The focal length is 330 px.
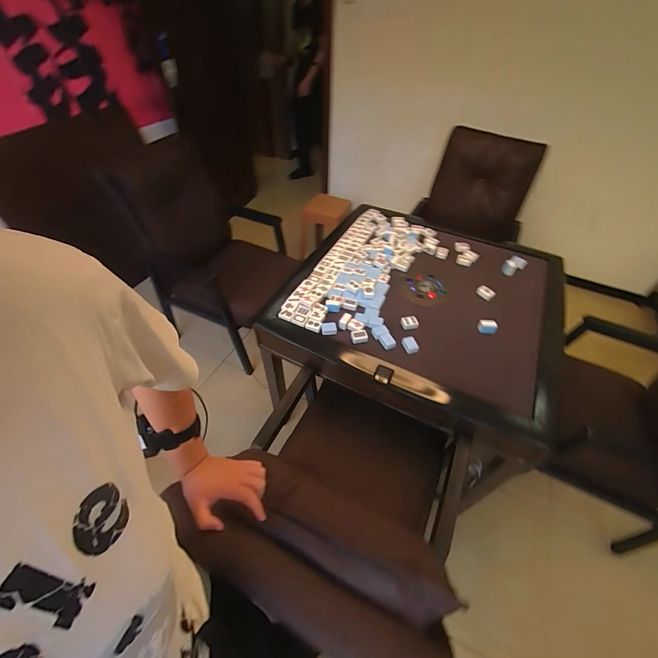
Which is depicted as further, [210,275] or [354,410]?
[210,275]

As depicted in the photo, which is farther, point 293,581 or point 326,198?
point 326,198

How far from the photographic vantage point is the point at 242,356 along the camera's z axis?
5.874 ft

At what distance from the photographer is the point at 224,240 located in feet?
5.575

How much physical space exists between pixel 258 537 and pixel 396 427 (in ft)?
2.336

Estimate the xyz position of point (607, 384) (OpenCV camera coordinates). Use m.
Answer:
(1.108, 0.220, 1.292)

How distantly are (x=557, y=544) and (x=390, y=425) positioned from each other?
1.115m

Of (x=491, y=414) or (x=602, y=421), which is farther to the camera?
(x=602, y=421)

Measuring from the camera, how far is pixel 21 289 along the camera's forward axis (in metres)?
0.187

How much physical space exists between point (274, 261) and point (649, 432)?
1733 mm

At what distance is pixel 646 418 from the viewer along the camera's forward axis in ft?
3.720

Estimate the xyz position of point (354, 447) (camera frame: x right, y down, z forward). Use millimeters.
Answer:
(86, 405, 1115)

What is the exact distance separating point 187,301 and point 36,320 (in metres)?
1.547

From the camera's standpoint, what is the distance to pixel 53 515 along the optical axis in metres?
0.180

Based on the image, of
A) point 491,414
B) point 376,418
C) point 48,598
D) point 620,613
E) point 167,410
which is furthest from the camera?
point 620,613

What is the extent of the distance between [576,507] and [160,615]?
73.44 inches

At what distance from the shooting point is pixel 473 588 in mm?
1213

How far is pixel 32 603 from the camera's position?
0.165 m

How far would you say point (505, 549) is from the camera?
1.390m

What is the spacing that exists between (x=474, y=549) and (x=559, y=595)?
1.493 ft

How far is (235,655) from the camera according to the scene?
102.7cm

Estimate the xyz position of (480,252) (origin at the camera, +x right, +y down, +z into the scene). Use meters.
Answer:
(0.665, -0.334, 1.428)

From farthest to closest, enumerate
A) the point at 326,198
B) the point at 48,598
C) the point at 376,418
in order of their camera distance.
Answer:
1. the point at 326,198
2. the point at 376,418
3. the point at 48,598
